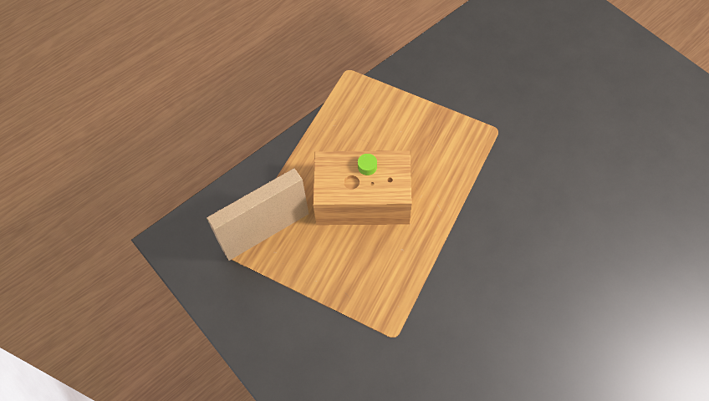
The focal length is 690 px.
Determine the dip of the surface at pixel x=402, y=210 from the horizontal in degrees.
90
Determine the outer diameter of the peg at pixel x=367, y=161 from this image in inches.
1.0
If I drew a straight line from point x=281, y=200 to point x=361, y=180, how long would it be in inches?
4.4
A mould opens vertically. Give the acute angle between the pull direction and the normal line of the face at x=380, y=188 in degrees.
0
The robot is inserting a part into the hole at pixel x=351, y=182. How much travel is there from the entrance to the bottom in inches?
0.3
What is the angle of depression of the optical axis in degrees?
63
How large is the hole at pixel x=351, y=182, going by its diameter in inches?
0.8
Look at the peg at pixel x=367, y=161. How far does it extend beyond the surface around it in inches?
0.5
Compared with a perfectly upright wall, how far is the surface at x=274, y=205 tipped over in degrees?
0
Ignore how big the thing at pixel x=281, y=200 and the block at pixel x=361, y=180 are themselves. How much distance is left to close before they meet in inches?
0.4
